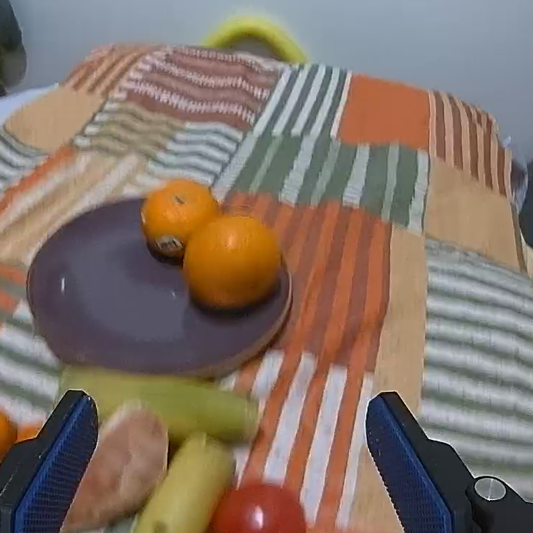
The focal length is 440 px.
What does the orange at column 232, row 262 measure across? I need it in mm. 64mm
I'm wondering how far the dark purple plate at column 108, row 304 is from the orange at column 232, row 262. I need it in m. 0.100m
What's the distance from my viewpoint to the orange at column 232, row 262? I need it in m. 0.280m
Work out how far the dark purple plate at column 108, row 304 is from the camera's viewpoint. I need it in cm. 31.4cm
